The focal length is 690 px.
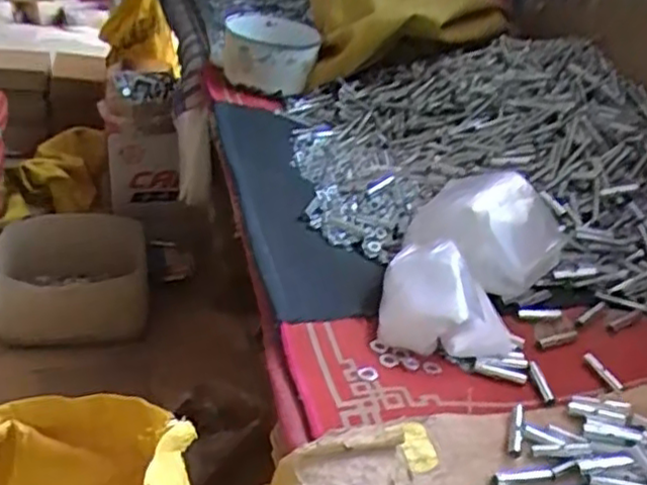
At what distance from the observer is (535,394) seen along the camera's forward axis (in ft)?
1.842

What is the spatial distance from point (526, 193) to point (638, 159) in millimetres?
200

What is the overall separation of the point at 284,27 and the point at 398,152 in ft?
1.058

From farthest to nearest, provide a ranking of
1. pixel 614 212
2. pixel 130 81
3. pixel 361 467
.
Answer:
1. pixel 130 81
2. pixel 614 212
3. pixel 361 467

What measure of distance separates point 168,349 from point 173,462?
2.917ft

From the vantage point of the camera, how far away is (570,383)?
1.868ft

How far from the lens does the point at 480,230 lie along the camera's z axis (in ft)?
2.055

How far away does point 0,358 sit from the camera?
1.135 meters

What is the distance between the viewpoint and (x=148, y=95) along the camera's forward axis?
4.252 feet

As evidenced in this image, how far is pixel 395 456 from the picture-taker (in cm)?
47.5

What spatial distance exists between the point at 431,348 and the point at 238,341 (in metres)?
0.758

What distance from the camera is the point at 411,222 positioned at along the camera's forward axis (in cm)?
71.7

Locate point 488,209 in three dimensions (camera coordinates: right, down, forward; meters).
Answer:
(0.152, -0.030, 0.636)

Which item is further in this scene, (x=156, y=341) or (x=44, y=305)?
(x=156, y=341)

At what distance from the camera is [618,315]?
0.642 meters

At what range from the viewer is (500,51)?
0.920m

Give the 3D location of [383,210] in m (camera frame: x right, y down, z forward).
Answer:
(0.065, -0.035, 0.753)

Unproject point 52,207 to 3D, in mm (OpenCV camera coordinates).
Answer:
(-556, -71, 1418)

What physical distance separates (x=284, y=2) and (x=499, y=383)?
0.902 meters

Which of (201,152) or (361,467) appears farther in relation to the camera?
(201,152)

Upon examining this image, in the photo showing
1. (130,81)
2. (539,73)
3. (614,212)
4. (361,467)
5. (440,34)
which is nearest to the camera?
(361,467)

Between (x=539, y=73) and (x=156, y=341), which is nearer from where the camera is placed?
(x=539, y=73)
